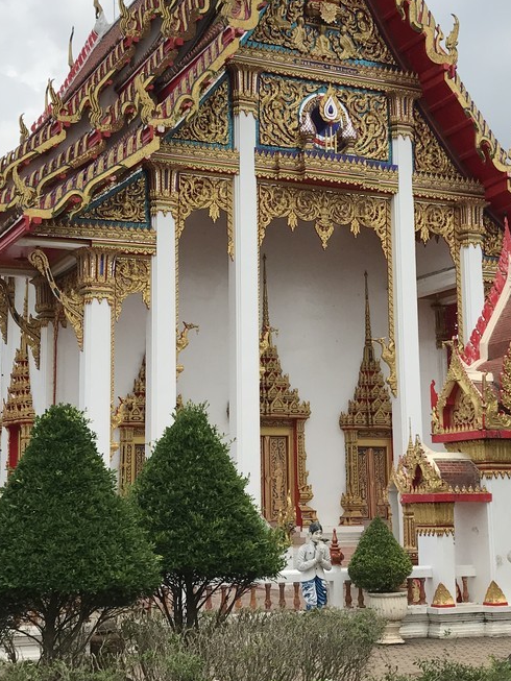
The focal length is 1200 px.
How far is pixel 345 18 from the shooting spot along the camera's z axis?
55.3 feet

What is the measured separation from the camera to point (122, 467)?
15.7 m

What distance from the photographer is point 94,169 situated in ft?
47.1

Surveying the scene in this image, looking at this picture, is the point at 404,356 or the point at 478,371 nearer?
the point at 478,371

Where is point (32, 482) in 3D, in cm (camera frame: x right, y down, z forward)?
(-141, 90, 766)

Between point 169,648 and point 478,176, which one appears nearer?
point 169,648

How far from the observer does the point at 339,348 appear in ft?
59.7

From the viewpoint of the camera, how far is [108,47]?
750 inches

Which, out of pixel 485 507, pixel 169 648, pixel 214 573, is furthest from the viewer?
pixel 485 507

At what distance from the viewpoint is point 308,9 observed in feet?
54.2

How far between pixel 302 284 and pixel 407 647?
7.14 metres

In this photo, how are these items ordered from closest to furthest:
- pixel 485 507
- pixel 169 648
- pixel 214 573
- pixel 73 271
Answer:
1. pixel 169 648
2. pixel 214 573
3. pixel 485 507
4. pixel 73 271

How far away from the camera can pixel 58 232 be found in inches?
568

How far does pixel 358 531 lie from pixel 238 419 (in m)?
3.01

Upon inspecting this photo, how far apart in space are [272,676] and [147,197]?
359 inches

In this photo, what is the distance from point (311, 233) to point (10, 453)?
5.62m

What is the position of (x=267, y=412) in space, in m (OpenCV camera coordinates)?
(0.17, 1.03, 17.34)

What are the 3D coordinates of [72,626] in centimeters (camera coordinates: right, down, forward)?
(-122, 190, 804)

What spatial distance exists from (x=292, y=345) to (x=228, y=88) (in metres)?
4.05

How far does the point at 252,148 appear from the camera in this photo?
52.0ft

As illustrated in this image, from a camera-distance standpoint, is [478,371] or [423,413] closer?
[478,371]

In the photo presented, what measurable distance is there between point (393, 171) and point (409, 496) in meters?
5.47

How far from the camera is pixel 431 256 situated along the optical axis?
18760mm
